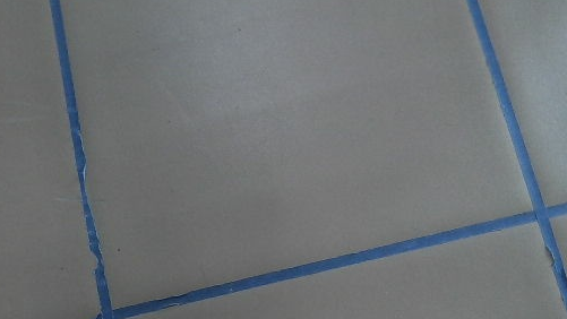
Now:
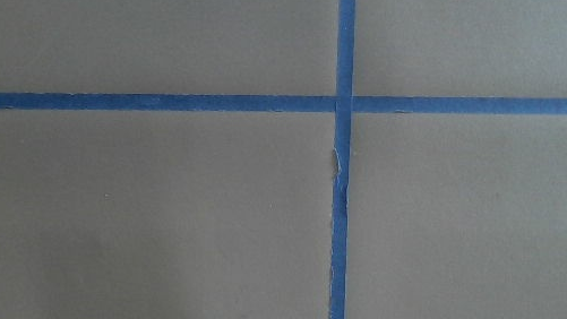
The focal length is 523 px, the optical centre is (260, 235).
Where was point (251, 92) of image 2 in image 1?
[476, 221]
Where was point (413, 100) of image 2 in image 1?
out of view
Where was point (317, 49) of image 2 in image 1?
[511, 183]
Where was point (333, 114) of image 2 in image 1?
[536, 223]
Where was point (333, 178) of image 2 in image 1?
[552, 265]
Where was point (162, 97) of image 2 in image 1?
[417, 240]
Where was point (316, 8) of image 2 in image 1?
[502, 159]
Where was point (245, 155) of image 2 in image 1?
[485, 265]
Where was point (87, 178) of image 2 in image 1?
[380, 307]
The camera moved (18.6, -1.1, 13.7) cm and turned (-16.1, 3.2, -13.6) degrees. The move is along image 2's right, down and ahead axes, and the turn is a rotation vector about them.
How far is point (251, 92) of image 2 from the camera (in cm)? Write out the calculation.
Match in image 1: (476, 221)
Lens distortion: small
With the camera's turn undone = (476, 221) rotated by (16.1, -3.2, 13.6) degrees = (464, 122)
Parallax in x = 464 - 251 = 213 px
Pixels from centre = 464 - 260 = 204 px
Depth = (focal length × move right - pixels from centre × move ahead) / parallax = (523 × 18.6 - 204 × 13.7) / 213 = (9727.8 - 2794.8) / 213 = 6933 / 213 = 32.5 cm
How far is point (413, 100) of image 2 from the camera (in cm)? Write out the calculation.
Match in image 1: out of view, so can't triangulate
Depth by eye ≈ 32.9 cm
